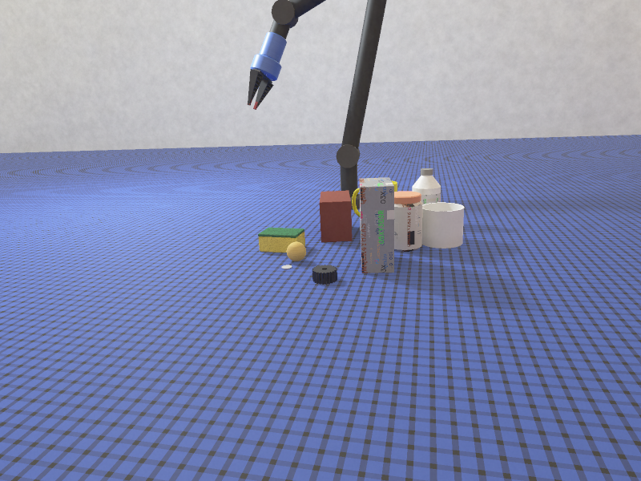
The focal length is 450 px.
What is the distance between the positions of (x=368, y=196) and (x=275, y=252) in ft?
0.921

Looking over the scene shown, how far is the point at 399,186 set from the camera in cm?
170.6

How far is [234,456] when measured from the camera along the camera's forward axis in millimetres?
402

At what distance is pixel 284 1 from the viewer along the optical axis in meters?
1.277

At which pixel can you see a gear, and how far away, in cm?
(324, 274), 78.3 cm

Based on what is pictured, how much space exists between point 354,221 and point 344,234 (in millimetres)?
190

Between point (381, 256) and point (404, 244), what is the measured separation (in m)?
0.130

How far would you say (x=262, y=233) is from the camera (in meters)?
0.976

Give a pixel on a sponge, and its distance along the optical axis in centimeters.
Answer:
(280, 239), 96.3 centimeters

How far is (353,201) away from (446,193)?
50.8 cm

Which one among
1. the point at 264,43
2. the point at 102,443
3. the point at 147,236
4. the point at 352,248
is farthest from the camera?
the point at 264,43

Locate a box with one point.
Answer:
(376, 224)

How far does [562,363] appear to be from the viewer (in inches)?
20.44

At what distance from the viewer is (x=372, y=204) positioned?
793mm

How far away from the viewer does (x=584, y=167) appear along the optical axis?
76.33 inches

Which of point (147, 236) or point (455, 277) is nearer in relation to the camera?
point (455, 277)

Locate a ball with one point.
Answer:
(296, 252)

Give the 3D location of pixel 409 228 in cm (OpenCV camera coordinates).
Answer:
(18.1, -2.4, 92.1)

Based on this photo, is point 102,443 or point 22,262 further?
point 22,262

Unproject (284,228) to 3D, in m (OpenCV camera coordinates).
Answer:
(-0.080, -0.026, 1.007)

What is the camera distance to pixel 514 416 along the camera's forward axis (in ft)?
1.431
